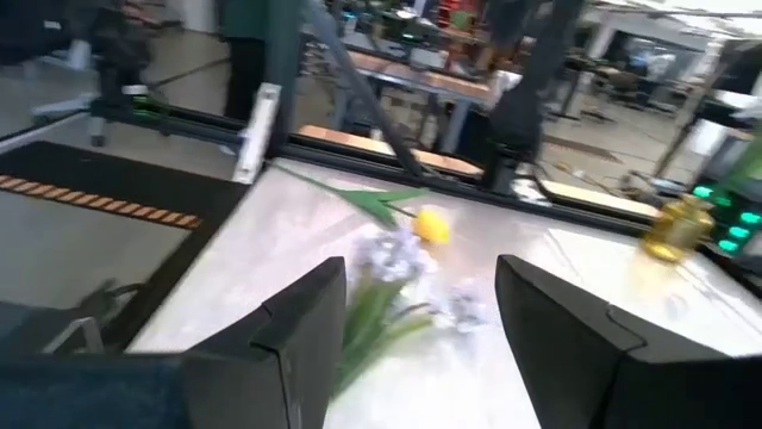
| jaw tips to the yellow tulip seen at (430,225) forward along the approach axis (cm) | 33.3 |
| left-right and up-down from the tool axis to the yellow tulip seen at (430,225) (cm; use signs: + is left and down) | [-5.0, 12.2] |
